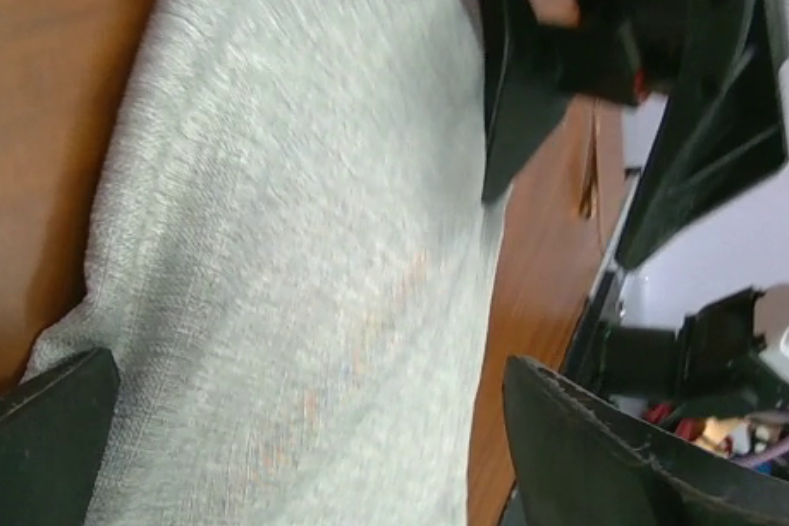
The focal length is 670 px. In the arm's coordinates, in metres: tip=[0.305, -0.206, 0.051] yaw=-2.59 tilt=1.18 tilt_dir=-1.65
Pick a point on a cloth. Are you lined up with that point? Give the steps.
Cloth: pixel (294, 244)
Going straight down, the gripper lands at: (178, 353)
Error right in the picture ≈ 0.049 m
Error up in the picture ≈ 0.028 m
Picture right, in the arm's axes = (cos(yaw), sin(yaw)) = (cos(-2.59), sin(-2.59)) = (-0.852, -0.524)
Picture up, in the arm's axes = (-sin(yaw), cos(yaw)) = (0.524, -0.852)
Move = error right × picture right + error up × picture up = 0.049 × (-0.852, -0.524) + 0.028 × (0.524, -0.852) = (-0.027, -0.050) m
Target = tip + move = (0.305, -0.206) + (-0.027, -0.050) = (0.278, -0.256) m
Distance to move = √((-0.027)² + (-0.050)²) = 0.057 m
Lined up (within 0.02 m)? 0.057 ≥ 0.02, so no
